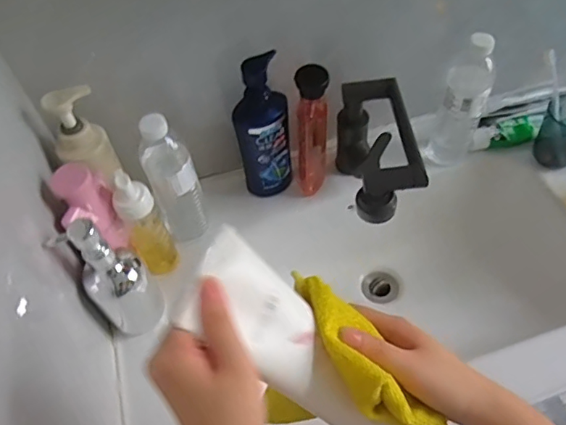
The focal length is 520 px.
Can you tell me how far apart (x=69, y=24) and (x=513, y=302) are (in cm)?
72.3

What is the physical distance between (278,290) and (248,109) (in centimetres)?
36.1

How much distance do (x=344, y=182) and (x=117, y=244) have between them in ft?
1.17

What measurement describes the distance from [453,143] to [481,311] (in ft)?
0.86

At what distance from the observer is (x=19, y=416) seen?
0.39 meters

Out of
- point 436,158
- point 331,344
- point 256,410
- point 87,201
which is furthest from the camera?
point 436,158

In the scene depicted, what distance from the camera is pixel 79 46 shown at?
66.1cm

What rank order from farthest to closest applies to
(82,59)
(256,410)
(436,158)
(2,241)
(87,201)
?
(436,158), (82,59), (87,201), (2,241), (256,410)

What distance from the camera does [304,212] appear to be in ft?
2.72

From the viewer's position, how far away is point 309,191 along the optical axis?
817mm

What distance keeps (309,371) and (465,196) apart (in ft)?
1.74

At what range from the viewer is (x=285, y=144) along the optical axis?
2.386 ft

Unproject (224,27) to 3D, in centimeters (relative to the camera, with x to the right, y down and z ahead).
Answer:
(-8.0, -25.0, 70.0)

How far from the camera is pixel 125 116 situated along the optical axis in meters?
0.73

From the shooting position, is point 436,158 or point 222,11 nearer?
point 222,11

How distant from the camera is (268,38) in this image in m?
0.72

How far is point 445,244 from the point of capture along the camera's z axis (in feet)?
2.69

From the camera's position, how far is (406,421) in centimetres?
35.9

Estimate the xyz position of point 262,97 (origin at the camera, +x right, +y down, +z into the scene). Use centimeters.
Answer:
(-2.6, -14.6, 65.7)

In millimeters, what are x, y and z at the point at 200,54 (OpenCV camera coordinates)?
(-115, -219, 718)

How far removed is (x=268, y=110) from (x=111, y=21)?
230 millimetres

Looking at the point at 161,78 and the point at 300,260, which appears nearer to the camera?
the point at 161,78

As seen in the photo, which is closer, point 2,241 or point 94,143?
point 2,241
